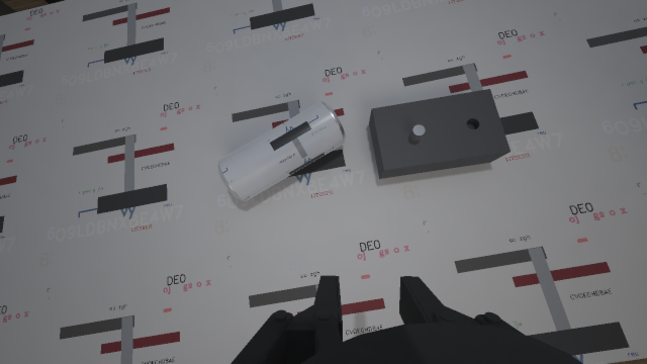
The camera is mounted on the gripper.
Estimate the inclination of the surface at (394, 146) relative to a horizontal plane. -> 0°
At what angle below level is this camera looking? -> 76°
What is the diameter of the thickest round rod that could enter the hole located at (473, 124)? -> 1.2 centimeters
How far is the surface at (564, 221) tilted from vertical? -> 90°
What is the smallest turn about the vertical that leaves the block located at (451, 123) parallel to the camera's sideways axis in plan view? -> 7°
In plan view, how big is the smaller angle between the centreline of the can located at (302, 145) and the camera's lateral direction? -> 30°
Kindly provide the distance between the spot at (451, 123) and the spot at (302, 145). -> 15.4 centimeters
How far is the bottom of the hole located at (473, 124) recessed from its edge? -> 1.0 centimeters
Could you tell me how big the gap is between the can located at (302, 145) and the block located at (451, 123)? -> 3.2 centimeters
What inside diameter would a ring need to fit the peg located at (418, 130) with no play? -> 1.1 centimeters
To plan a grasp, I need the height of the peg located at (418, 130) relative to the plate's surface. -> 1.5 centimeters
